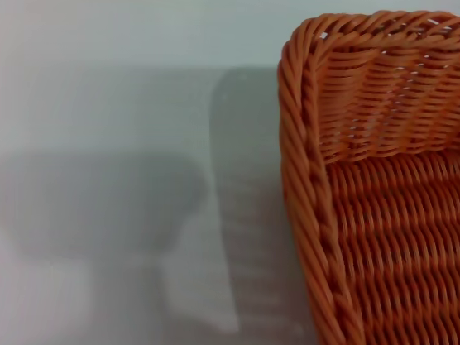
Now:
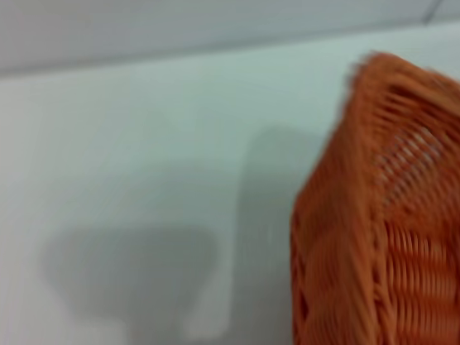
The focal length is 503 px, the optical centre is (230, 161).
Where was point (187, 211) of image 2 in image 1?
[170, 117]
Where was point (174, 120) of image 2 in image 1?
[173, 12]
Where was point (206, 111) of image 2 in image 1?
[212, 11]
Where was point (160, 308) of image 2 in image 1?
[119, 218]
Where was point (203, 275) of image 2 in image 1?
[177, 192]
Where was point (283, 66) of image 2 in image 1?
out of view
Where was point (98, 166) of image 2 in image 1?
[73, 44]
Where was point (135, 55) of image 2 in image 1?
out of view
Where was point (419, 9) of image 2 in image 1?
out of view
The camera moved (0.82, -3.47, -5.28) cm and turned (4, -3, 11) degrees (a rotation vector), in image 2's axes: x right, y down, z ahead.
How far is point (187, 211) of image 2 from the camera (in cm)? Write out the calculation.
In image 1: (170, 117)
Lens distortion: small
With the camera's turn undone = (170, 117) rotated by (-4, 3, -11) degrees = (193, 162)
Parallax in y = 162 - 211 = -49 px
Pixels from centre = 162 - 161 = 1 px
Depth = (focal length × move down - pixels from centre × move ahead) / parallax = (503 × (-3.47) - 1 × (-5.28)) / (-49) = (-1745.41 - (-5.28)) / (-49) = -1740.13 / (-49) = 35.5 cm
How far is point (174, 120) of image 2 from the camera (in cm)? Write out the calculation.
In image 1: (173, 12)
Lens distortion: small
With the camera's turn undone = (173, 12) rotated by (-4, 3, -11) degrees = (177, 61)
Parallax in y = 61 - 120 = -59 px
Pixels from centre = 61 - 161 = -100 px
Depth = (focal length × move down - pixels from centre × move ahead) / parallax = (503 × (-3.47) - (-100) × (-5.28)) / (-59) = (-1745.41 - 528) / (-59) = -2273.41 / (-59) = 38.5 cm
